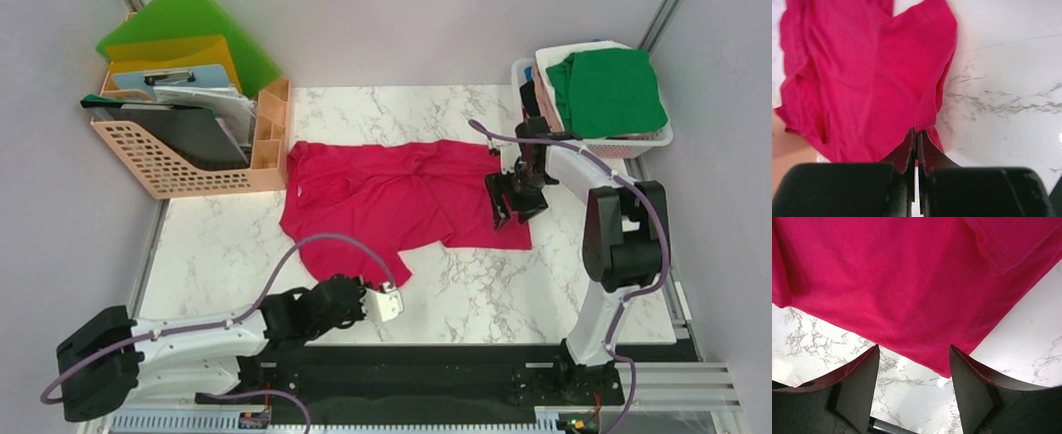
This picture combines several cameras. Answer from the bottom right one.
<question>left/right distance from the fingertips to the t-shirt at (908, 275)
Give it in cm.</question>
<answer>0.4 cm left.</answer>
<question>In gripper-forward terms, how far away is the t-shirt at (908, 275) from the tips?
1. 2.0 cm 2. 3.9 cm</question>
<answer>2.</answer>
